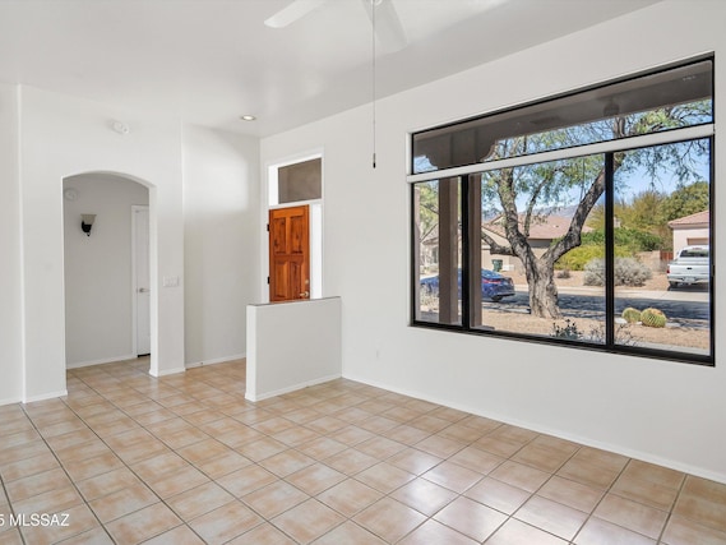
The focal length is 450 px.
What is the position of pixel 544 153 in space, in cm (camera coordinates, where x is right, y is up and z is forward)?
(143, 93, 355)

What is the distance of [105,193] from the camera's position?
18.9 ft

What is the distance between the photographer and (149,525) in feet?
7.77

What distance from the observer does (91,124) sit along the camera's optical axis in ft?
15.4

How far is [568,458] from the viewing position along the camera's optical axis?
310 centimetres

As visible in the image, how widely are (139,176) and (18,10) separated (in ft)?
7.24

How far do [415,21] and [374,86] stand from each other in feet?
4.02

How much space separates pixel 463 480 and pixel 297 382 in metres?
2.35

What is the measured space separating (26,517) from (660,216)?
4.22 metres

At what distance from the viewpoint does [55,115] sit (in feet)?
14.6

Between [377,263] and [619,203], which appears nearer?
[619,203]

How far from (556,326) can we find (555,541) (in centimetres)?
174

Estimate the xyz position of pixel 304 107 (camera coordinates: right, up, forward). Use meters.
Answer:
(-0.64, 1.80, 4.95)

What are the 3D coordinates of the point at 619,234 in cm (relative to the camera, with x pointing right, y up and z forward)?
(184, 27, 323)

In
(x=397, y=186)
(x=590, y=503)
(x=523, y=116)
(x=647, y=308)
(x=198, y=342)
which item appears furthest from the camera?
(x=198, y=342)

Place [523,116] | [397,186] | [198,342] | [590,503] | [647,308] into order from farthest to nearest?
[198,342] > [397,186] > [523,116] > [647,308] > [590,503]

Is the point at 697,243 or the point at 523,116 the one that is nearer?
the point at 697,243

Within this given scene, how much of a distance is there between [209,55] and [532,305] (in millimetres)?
3324

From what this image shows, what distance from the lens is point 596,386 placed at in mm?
3256

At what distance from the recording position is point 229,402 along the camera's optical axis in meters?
4.35

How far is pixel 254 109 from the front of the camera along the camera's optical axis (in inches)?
197

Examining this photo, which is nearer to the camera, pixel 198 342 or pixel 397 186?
pixel 397 186

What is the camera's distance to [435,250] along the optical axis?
442 cm
